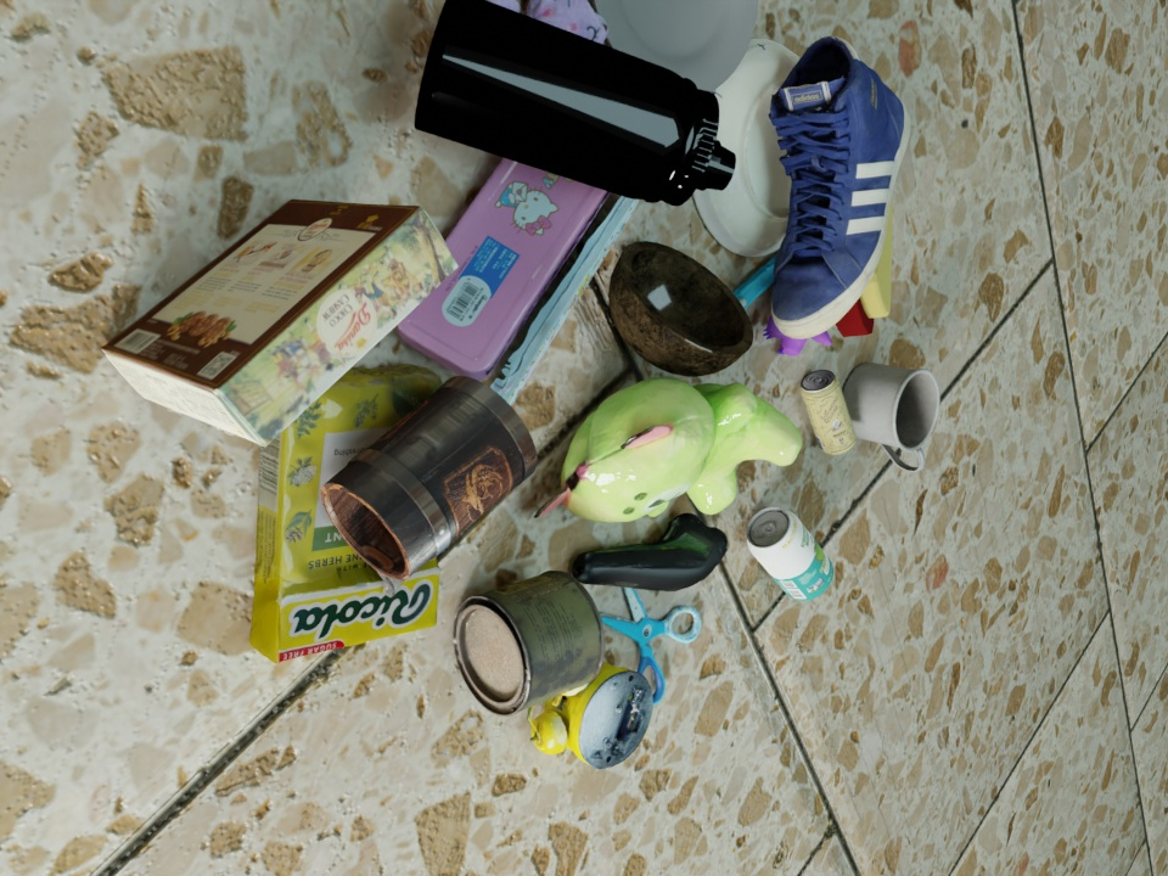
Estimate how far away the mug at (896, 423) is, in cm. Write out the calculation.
Opposite edges: (900, 367), (900, 467)
Real size across the line of sight ≈ 10.3 cm
Size in the image = 467 - 367 = 100 px
Focal length ≈ 1120 px
Depth = focal length · real size / size in the image = 1120 · 10.3 / 100 = 115.4 cm
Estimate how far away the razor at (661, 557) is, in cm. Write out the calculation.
Opposite edges: (581, 582), (718, 528)
Real size across the line of sight ≈ 12.4 cm
Size in the image = √((718 - 581)² + (582 - 528)²) = 147 px
Depth = focal length · real size / size in the image = 1120 · 12.4 / 147 = 94.5 cm
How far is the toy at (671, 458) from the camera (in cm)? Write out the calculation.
Opposite edges: (561, 466), (803, 443)
Real size across the line of sight ≈ 19.1 cm
Size in the image = √((803 - 561)² + (466 - 443)²) = 243 px
Depth = focal length · real size / size in the image = 1120 · 19.1 / 243 = 88.0 cm
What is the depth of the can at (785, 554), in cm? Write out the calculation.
Opposite edges: (756, 513), (822, 594)
Real size across the line of sight ≈ 10.0 cm
Size in the image = √((822 - 756)² + (594 - 513)²) = 104 px
Depth = focal length · real size / size in the image = 1120 · 10.0 / 104 = 107.7 cm
